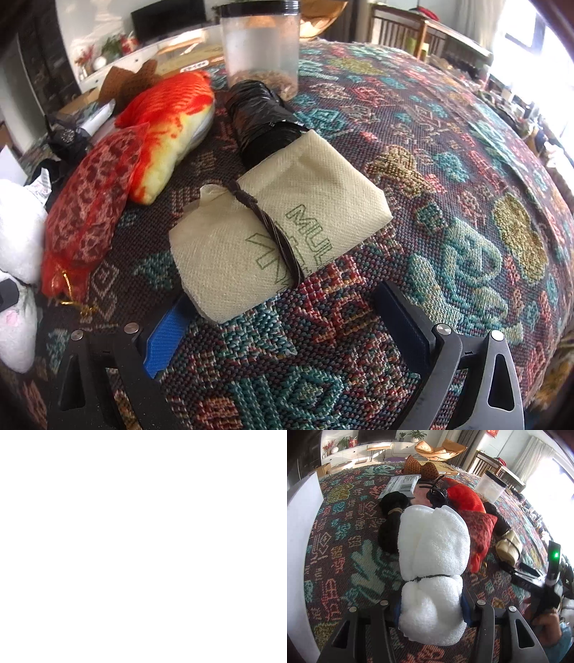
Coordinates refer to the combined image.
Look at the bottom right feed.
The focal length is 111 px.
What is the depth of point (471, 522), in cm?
17.7
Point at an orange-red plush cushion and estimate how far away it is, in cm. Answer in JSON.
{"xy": [463, 497], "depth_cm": 22.9}
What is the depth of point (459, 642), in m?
0.12
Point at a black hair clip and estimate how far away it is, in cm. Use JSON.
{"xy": [437, 492], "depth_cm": 16.8}
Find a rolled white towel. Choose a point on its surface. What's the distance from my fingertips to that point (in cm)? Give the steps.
Where the fingertips would meet: pixel (431, 582), depth: about 13.1 cm
Rolled white towel: pixel (433, 546), depth: about 9.1 cm
Forward = object depth - fingertip depth = 9.1 - 13.1 = -4.0 cm
Right of the fingertips: about 0.1 cm
Down from the fingertips: about -4.0 cm
Straight-line distance = sqrt(forward^2 + right^2 + down^2) = sqrt((-4.0)^2 + 0.1^2 + (-4.0)^2) = 5.7 cm
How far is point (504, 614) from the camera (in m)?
0.06
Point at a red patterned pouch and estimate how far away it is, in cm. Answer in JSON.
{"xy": [480, 530], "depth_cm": 17.0}
